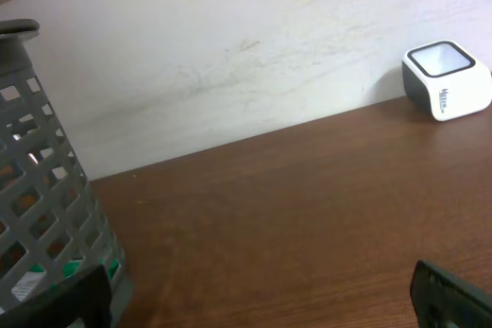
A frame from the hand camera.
Question: Do I correct left or right to get aligned with the grey basket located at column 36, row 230? Return JSON.
Answer: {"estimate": "left"}

Question: How far must I push the gripper forward so the fingertips line up with the grey basket? Use centimeters. Return JSON.
Answer: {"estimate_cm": 12.3}

